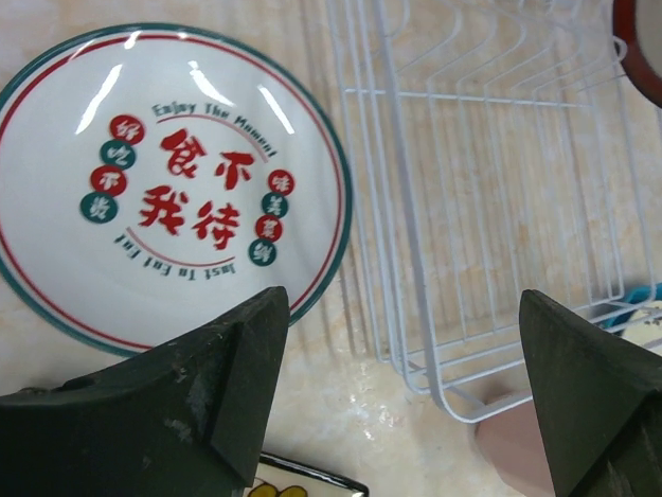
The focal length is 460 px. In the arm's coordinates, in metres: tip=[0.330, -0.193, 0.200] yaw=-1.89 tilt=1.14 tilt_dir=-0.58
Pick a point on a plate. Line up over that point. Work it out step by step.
Plate: pixel (163, 187)
Spot straight below the gripper: (267, 320)
Offset right in the picture ~ -0.069 m
Offset up in the picture ~ 0.079 m
Picture right, in the arm's axes = (cos(yaw), sin(yaw)) = (cos(-1.89), sin(-1.89)) = (-0.314, -0.949)
Picture up, in the arm's axes = (-sin(yaw), cos(yaw)) = (0.949, -0.314)
Move = offset right * picture right + offset up * picture up = -0.069 * (-0.314, -0.949) + 0.079 * (0.949, -0.314) = (0.097, 0.041) m
Target = tip + move = (0.330, -0.193) + (0.097, 0.041) = (0.427, -0.152) m
Distance to move = sqrt(0.097**2 + 0.041**2) = 0.105 m
Already lined up (within 0.02 m)? 0.105 >= 0.02, so no
